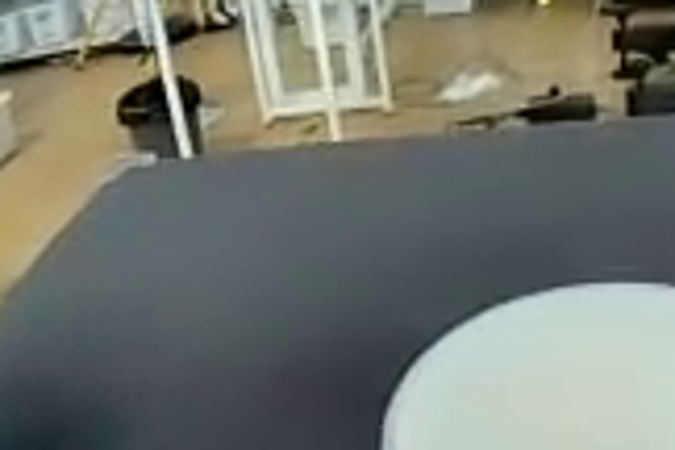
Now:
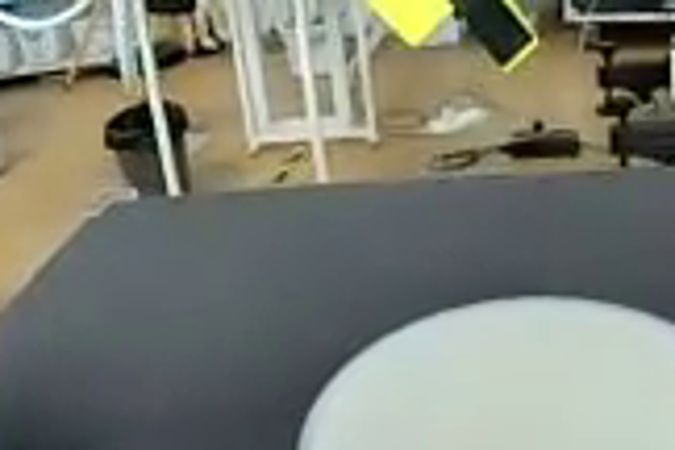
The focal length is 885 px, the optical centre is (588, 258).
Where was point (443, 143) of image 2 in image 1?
[458, 110]
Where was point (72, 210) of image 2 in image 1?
[87, 181]
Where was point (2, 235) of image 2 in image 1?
[15, 214]
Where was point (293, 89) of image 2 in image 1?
[306, 61]
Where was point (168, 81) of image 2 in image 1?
[180, 56]
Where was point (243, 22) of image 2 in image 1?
out of view
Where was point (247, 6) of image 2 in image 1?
out of view
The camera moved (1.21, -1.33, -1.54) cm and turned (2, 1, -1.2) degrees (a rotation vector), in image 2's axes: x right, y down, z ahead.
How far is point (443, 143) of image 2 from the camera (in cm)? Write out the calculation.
In image 1: (458, 110)
Lens distortion: small
Without the rotation = (458, 110) rotated by (-2, -1, 1.2) degrees = (446, 138)
Parallax in y = 138 - 143 = -5 px, too small to triangulate
Depth ~ 279.1 cm
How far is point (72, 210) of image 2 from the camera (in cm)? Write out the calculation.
In image 1: (87, 181)
Lens distortion: too large to triangulate
Depth ~ 240.4 cm
